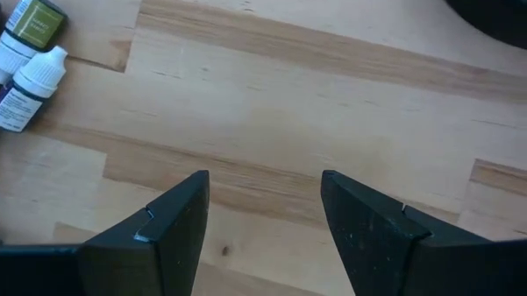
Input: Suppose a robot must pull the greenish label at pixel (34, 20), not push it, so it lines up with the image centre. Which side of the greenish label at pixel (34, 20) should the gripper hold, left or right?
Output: right
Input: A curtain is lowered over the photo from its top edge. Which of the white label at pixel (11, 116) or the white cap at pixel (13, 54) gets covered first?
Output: the white cap
